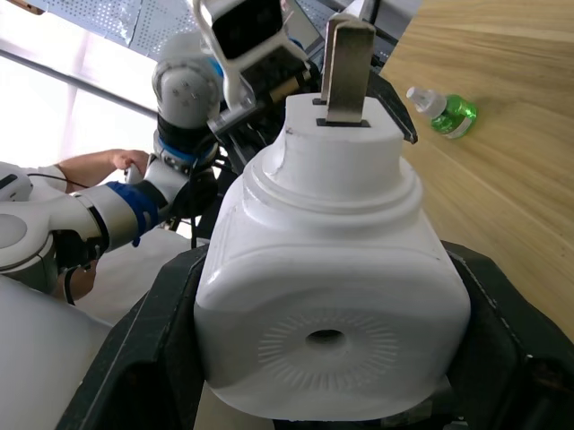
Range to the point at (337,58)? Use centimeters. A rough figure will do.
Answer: 6 centimeters
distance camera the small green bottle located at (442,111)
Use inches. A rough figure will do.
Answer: 16 inches
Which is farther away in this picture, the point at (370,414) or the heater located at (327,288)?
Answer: the point at (370,414)
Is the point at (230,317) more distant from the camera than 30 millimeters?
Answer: yep
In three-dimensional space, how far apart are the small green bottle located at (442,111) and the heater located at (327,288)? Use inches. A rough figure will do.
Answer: 16 inches
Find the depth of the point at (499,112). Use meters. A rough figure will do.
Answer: 0.36 meters
